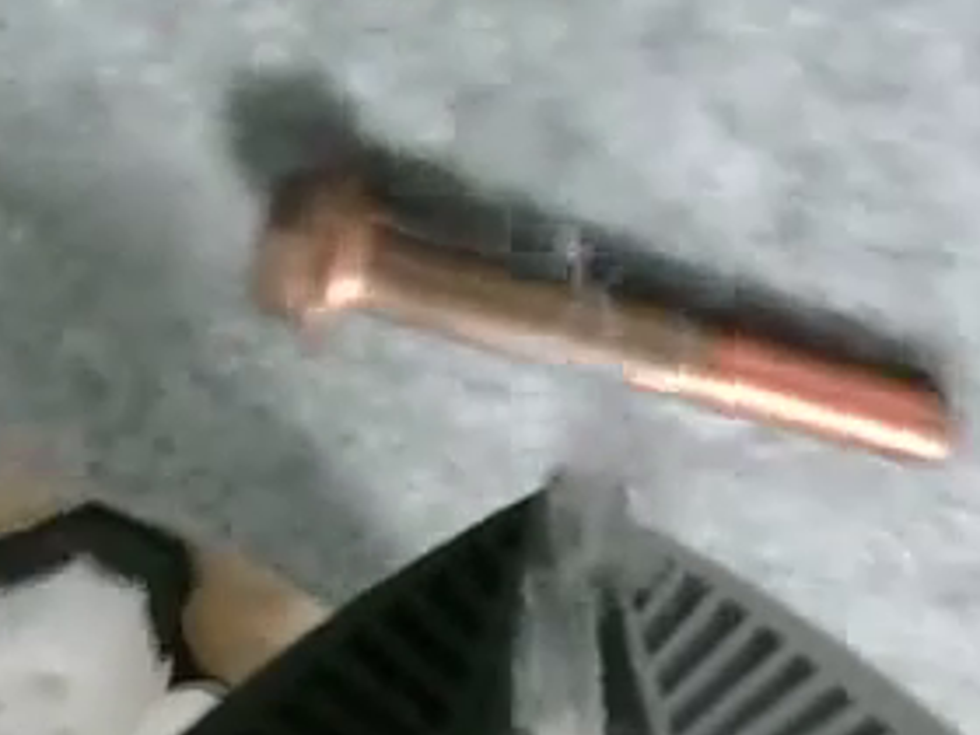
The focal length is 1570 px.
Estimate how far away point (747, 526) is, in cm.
18.3
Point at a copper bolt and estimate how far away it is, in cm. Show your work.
Pixel: (330, 257)
Endpoints: (264, 237), (927, 384)
Span in the image = √((927 - 264)² + (384 - 237)²) = 679 px
Physical span ≈ 7.0 cm
Distance = focal length × physical span / span in the image = 1570 × 7.0 / 679 = 16.2 cm
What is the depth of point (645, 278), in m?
0.165
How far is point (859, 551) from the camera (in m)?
0.182
